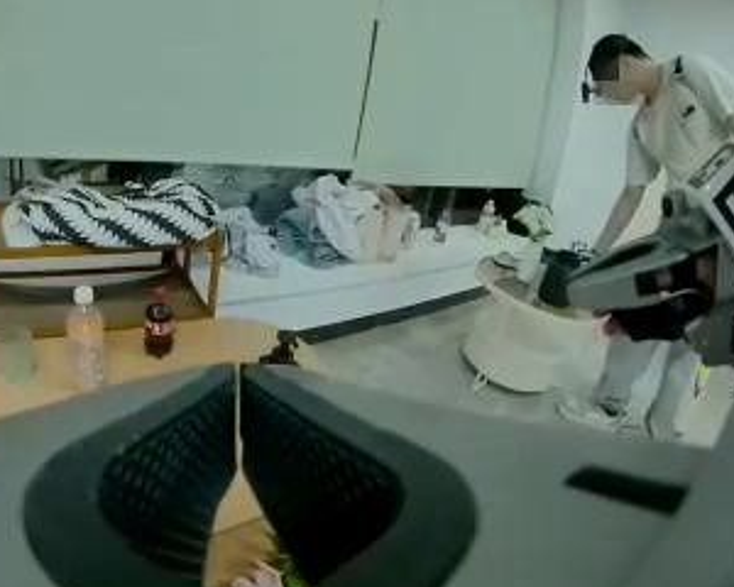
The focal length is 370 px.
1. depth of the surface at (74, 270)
879 millimeters
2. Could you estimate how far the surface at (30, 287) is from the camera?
749 millimeters
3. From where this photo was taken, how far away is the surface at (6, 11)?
485 millimeters
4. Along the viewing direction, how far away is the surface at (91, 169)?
972 millimeters
